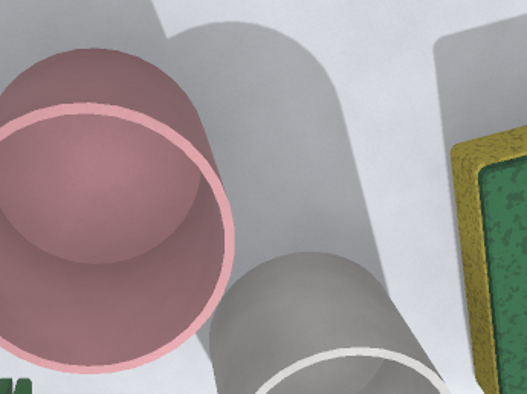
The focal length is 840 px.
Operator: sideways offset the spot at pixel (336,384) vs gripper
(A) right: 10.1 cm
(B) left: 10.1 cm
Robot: A
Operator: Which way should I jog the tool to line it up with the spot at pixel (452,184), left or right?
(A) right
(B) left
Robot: A
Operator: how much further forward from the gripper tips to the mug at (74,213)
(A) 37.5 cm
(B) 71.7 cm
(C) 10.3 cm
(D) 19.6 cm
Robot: D
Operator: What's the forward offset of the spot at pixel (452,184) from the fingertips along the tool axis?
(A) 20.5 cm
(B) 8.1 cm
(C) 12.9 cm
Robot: A
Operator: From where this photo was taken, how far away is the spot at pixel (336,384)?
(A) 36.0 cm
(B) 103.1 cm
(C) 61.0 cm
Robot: A
